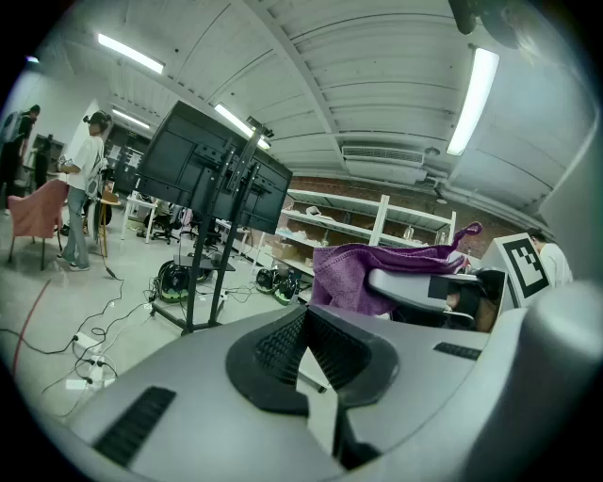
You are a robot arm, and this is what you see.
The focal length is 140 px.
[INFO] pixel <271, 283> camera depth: 216 cm
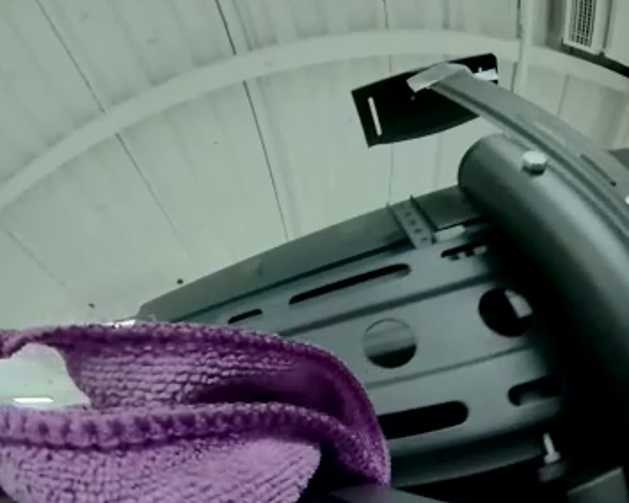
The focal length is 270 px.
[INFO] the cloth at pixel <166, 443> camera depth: 4 cm
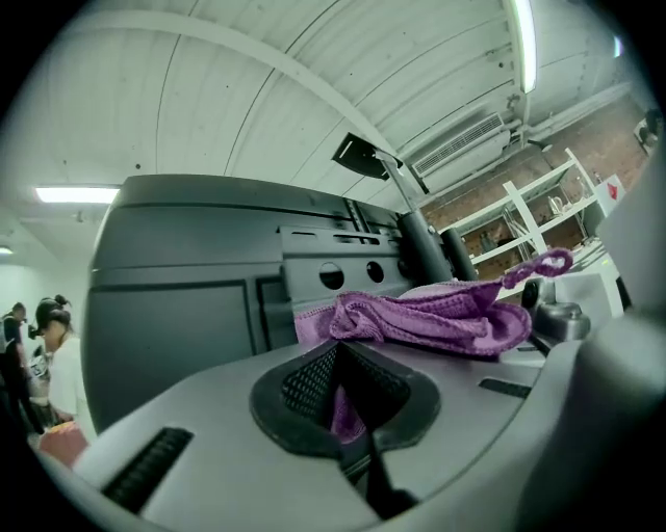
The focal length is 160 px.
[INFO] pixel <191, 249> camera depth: 17 cm
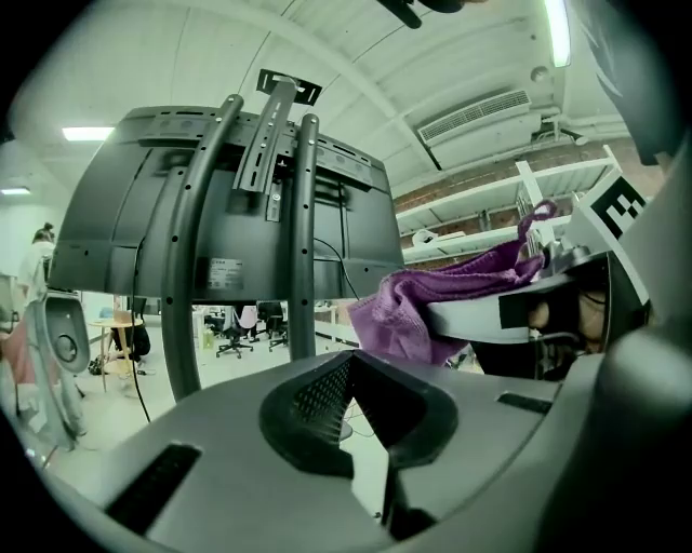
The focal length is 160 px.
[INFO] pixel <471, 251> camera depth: 166 cm
